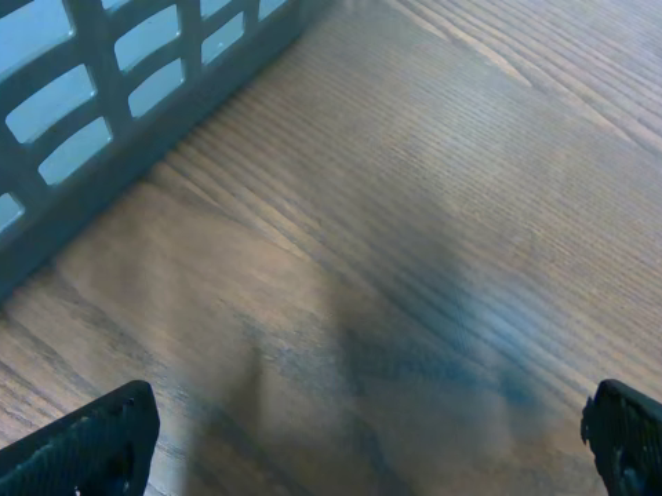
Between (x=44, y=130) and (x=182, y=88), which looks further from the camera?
(x=182, y=88)

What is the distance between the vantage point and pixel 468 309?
0.631ft

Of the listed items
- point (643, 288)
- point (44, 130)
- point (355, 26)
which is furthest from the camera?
point (355, 26)

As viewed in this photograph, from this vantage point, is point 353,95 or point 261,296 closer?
point 261,296

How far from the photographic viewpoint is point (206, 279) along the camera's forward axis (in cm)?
18.3

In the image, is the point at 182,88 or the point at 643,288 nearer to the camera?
the point at 182,88

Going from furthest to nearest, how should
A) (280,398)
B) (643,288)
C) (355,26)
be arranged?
(355,26) > (643,288) > (280,398)

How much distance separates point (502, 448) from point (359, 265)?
0.09 m

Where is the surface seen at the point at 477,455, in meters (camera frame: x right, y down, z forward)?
(0.056, 0.079, 0.166)

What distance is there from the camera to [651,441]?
67 millimetres

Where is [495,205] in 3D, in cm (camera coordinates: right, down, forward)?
(8.3, -2.1, 21.9)

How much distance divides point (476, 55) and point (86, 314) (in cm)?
24.9

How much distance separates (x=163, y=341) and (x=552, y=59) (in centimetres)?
28.0

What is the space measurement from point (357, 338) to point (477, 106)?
154 mm

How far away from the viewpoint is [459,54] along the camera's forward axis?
0.27m

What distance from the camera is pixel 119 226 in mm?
188

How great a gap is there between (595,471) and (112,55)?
0.732ft

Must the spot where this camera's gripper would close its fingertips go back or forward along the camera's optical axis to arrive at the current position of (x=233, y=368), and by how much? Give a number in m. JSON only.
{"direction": "forward", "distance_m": 0.074}

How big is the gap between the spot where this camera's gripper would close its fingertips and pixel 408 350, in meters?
0.09

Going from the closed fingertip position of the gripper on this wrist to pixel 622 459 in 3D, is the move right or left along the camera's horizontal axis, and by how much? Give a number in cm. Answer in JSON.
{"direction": "right", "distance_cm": 4.4}

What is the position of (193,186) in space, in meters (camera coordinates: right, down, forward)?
(-0.059, -0.027, 0.201)

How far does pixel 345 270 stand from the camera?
0.19 m

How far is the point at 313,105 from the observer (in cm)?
23.1

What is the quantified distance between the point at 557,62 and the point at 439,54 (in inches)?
3.28

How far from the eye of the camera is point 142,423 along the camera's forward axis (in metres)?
0.10

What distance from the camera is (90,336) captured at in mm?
168

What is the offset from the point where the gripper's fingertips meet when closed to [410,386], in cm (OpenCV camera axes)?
(2.4, 2.1, 7.9)
